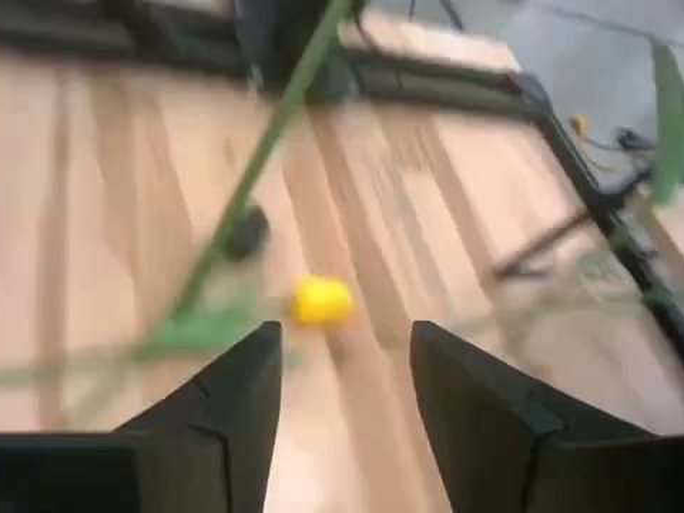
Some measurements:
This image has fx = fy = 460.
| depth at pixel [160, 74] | 42.1 cm |
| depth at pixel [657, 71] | 27.4 cm |
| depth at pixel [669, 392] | 48.3 cm |
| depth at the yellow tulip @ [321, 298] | 33.3 cm |
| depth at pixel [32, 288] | 28.0 cm |
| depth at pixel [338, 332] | 35.9 cm |
